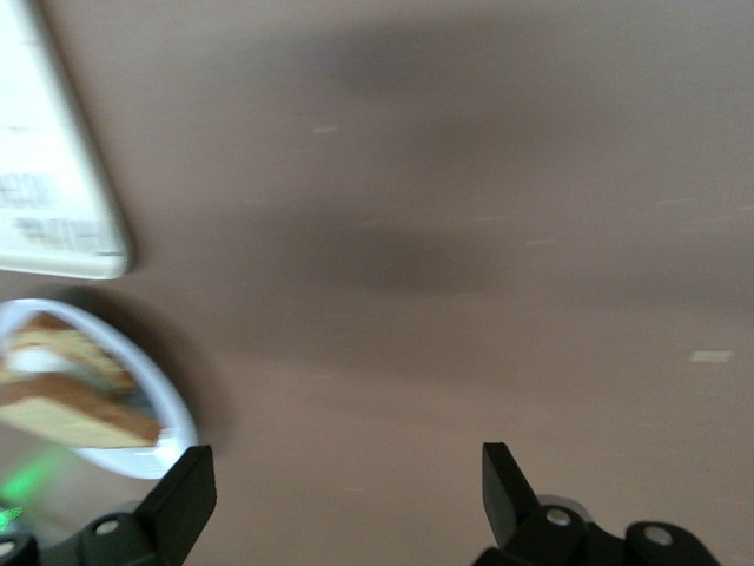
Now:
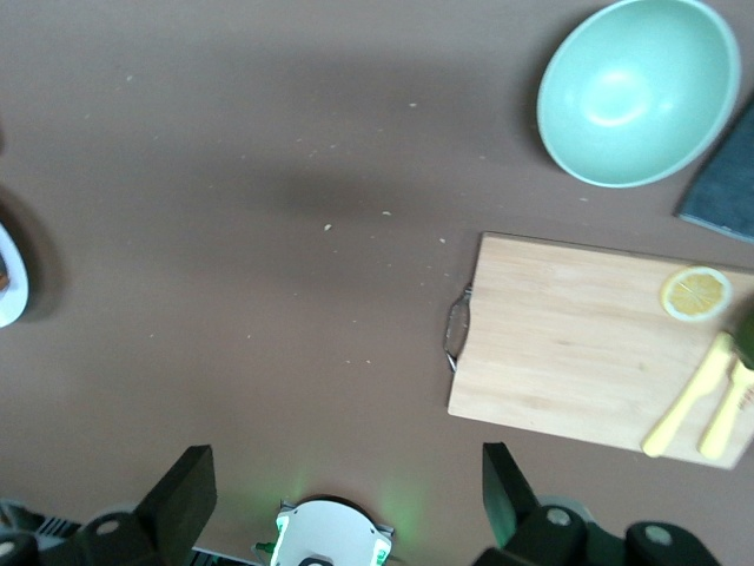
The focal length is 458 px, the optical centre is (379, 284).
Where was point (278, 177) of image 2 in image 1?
[606, 268]
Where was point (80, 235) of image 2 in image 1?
[251, 363]
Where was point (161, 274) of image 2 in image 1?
[372, 413]
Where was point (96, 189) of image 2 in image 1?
[271, 304]
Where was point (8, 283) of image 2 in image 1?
[168, 428]
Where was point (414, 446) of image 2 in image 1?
out of view
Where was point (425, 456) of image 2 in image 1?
out of view
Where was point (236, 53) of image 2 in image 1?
[540, 46]
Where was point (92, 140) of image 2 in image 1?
[263, 236]
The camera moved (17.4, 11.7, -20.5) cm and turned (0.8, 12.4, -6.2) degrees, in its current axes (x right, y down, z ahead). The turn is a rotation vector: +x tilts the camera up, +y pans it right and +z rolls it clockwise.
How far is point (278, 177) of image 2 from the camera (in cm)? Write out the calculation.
Same point in image 1: (606, 268)
Lens distortion: small
Corrected for the turn = (606, 268) rotated by (-0.8, -12.4, 6.2) degrees = (493, 293)
Disparity in x = 493 - 278 = 215 px
Pixels from centre = 493 - 379 = 114 px
Depth = (focal length × move right - pixels from centre × move ahead) / disparity = (458 × 17.4 - 114 × (-20.5)) / 215 = (7969.2 - (-2337)) / 215 = 10306.2 / 215 = 47.9 cm
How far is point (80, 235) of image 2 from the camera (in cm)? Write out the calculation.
Same point in image 1: (251, 363)
Lens distortion: small
Corrected for the turn = (251, 363) rotated by (-0.8, -12.4, 6.2) degrees = (126, 356)
Disparity in y = 356 - 235 = 121 px
Pixels from centre = 356 - 284 = 72 px
Depth = (focal length × move down - pixels from centre × move ahead) / disparity = (458 × 11.7 - 72 × (-20.5)) / 121 = (5358.6 - (-1476)) / 121 = 6834.6 / 121 = 56.5 cm
